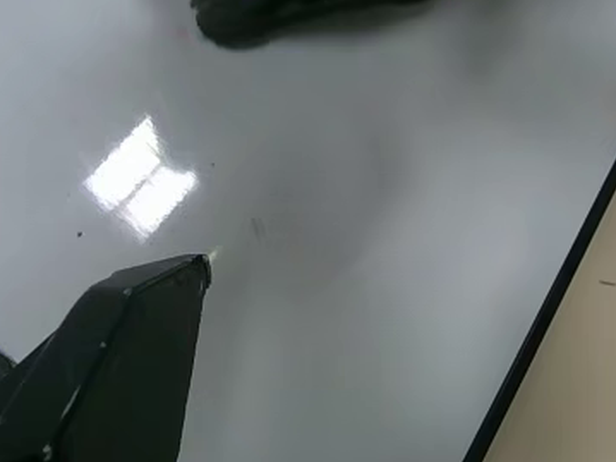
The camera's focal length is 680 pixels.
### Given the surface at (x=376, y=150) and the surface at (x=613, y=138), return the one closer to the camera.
The surface at (x=376, y=150).

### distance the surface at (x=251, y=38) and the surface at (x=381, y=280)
2.6 in.

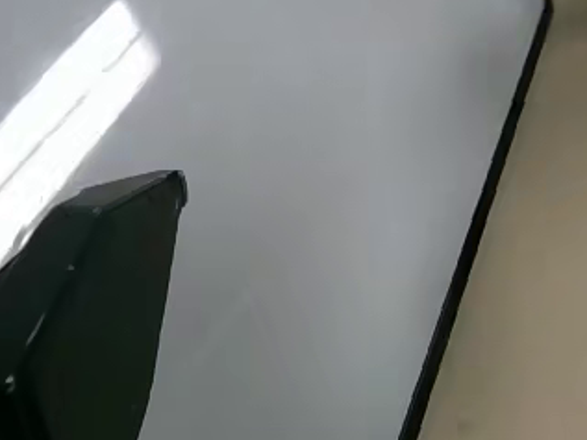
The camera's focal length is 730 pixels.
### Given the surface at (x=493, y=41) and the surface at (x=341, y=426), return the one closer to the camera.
The surface at (x=341, y=426).

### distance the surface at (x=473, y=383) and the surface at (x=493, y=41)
4.5 in.

